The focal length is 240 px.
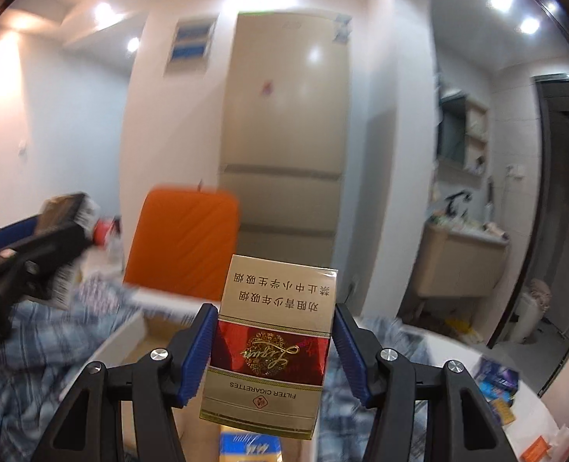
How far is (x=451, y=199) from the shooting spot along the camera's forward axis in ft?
4.60

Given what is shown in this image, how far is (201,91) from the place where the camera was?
4.240 ft

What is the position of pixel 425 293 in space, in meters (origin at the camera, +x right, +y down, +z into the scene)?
(0.821, 0.347, 1.181)

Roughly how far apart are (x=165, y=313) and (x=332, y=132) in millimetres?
874

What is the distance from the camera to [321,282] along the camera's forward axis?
0.12m

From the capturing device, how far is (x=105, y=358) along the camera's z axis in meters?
0.19

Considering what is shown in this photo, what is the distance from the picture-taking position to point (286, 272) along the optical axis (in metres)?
0.12

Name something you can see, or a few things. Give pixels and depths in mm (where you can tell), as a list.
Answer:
- blue-gold pack (252, 456)
- cigarette pack (270, 345): 102 mm
- plaid cloth (29, 357)

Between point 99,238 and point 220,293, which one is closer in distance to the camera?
point 220,293

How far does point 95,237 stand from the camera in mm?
2152

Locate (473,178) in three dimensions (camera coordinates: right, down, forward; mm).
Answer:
(1484, -436, 1410)

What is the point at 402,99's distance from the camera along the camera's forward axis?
0.93 metres

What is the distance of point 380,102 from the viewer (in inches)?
44.57

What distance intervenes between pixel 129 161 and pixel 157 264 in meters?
1.25

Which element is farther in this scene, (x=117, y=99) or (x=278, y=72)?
(x=117, y=99)

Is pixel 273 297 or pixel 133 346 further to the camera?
pixel 133 346

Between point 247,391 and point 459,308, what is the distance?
91.00 inches

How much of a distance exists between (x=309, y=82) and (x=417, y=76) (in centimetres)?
59.5
